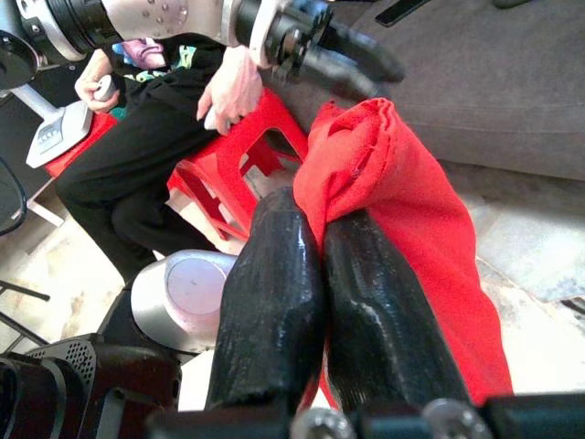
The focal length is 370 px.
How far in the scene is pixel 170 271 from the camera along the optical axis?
31.1cm

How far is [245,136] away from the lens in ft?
2.827

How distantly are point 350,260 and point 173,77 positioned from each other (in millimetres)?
847

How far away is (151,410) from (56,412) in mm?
56

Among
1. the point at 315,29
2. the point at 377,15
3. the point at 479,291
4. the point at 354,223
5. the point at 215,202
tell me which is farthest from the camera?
the point at 215,202

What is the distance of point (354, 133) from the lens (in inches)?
2.90

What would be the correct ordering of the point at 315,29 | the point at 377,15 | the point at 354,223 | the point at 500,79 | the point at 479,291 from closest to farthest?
the point at 354,223, the point at 479,291, the point at 315,29, the point at 500,79, the point at 377,15

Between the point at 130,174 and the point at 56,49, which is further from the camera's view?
the point at 130,174

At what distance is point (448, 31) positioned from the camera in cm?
63.5

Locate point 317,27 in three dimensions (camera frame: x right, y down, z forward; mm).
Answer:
(18, -137, 273)

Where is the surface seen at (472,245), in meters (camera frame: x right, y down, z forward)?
(0.059, 0.011, 0.123)

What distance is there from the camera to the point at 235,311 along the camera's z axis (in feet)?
0.195

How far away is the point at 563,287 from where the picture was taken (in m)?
0.792

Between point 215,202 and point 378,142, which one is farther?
point 215,202

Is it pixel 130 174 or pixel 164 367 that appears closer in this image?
pixel 164 367

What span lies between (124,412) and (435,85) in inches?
24.68

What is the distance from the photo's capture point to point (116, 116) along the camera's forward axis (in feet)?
3.316

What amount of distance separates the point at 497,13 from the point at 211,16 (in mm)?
523

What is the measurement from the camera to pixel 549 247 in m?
0.849

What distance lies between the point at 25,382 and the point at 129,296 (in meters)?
0.114

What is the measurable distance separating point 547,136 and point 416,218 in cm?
61.7

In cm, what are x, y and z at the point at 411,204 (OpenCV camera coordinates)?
(3.2, -0.3, 10.1)

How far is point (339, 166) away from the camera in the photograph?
6.9 cm
